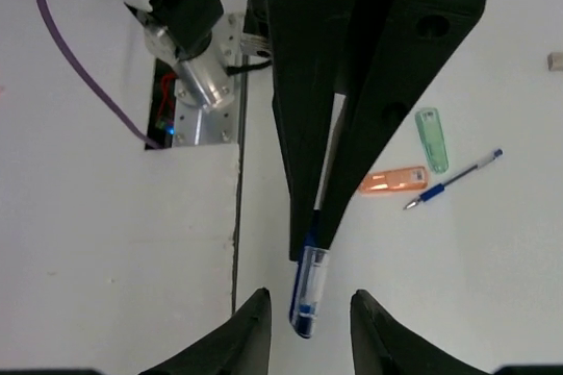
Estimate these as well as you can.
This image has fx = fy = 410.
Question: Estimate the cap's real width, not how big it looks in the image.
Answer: about 0.011 m

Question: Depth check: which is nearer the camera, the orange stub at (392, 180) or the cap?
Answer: the cap

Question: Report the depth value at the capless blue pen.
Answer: about 0.484 m

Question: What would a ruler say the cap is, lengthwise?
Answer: about 0.035 m

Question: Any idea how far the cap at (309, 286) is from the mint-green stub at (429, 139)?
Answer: about 0.383 m

